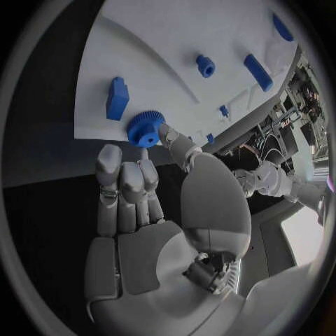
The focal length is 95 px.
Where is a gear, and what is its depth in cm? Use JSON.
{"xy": [146, 130], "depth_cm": 11.8}
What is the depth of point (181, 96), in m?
0.11
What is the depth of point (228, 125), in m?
0.27
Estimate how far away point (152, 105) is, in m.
0.11
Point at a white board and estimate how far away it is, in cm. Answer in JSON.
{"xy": [210, 111], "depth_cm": 16.5}
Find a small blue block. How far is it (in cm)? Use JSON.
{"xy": [116, 99], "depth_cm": 5.6}
